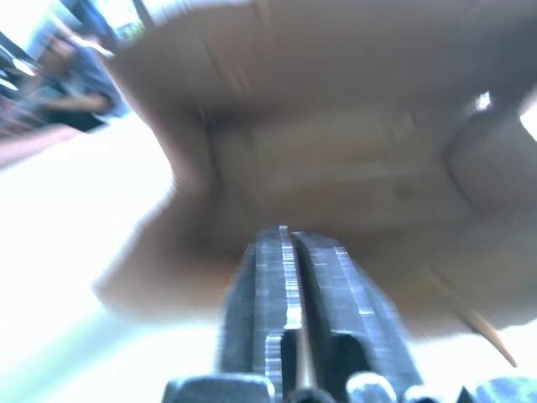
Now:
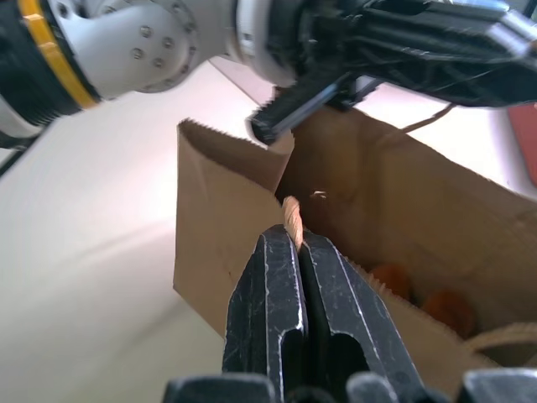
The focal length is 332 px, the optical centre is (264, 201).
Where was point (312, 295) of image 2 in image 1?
on the gripper
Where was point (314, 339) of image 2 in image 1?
on the gripper
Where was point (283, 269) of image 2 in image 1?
on the gripper
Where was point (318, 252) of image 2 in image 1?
on the gripper
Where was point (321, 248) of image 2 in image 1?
on the gripper
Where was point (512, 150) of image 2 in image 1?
out of view
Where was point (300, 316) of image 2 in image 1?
on the gripper
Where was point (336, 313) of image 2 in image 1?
on the gripper
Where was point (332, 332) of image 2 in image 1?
on the gripper
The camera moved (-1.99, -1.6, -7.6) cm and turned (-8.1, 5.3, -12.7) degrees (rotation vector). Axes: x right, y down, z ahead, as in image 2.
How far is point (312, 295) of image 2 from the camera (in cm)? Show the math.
Same point in image 1: it moves with the camera, so can't triangulate
Depth by eye: about 6.6 cm
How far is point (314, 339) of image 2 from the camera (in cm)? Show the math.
Same point in image 1: it moves with the camera, so can't triangulate
Depth by eye: about 6.1 cm
